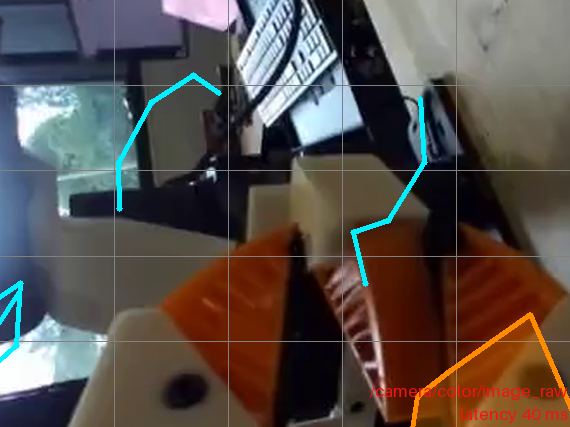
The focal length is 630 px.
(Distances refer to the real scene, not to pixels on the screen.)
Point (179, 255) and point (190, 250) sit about 0.5 cm from each other.
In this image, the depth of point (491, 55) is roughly 43.1 cm.
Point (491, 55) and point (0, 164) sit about 31.6 cm from each other.
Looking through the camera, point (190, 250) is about 29.0 cm away.
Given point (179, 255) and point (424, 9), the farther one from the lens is point (424, 9).
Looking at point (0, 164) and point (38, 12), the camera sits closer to point (0, 164).
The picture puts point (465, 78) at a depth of 46.7 cm.
